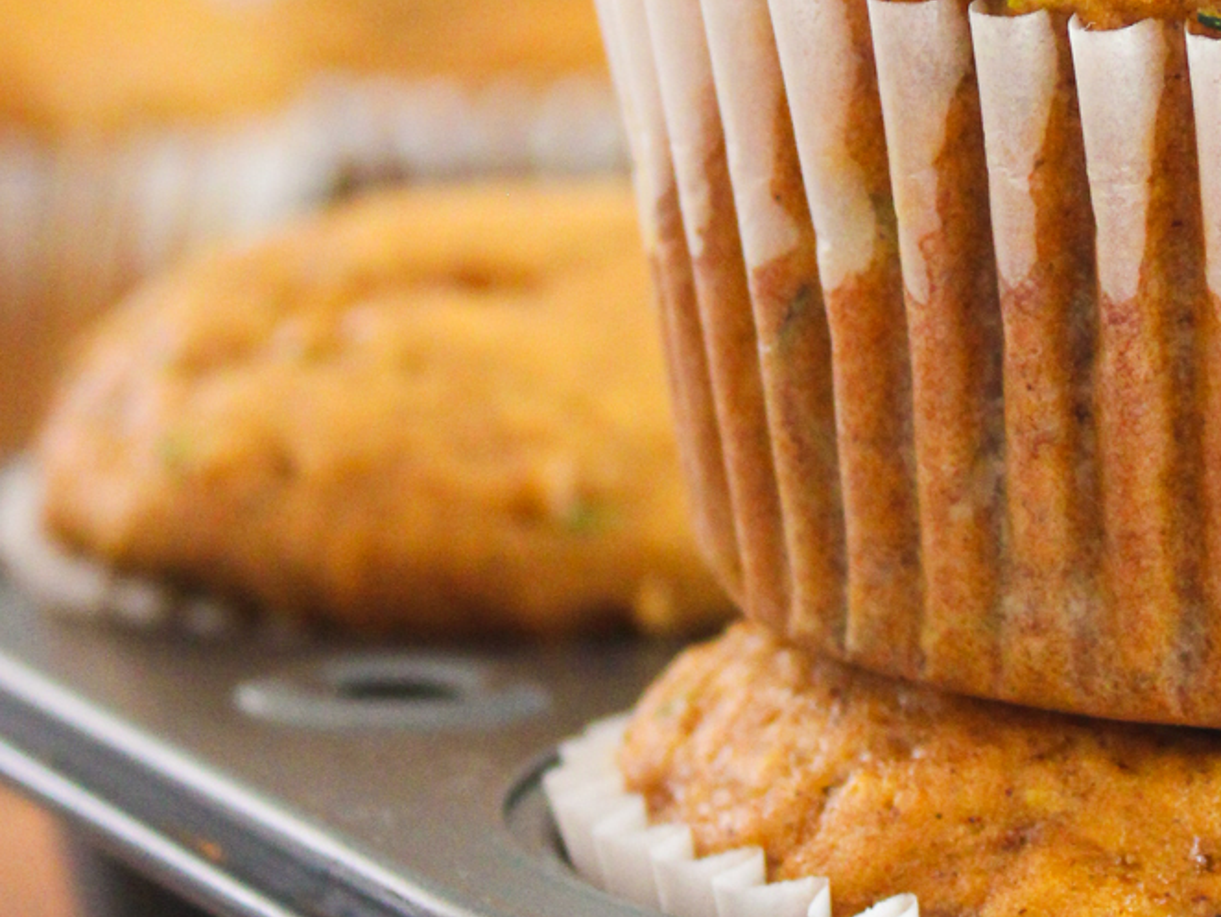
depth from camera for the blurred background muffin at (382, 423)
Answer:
around 30.3 cm
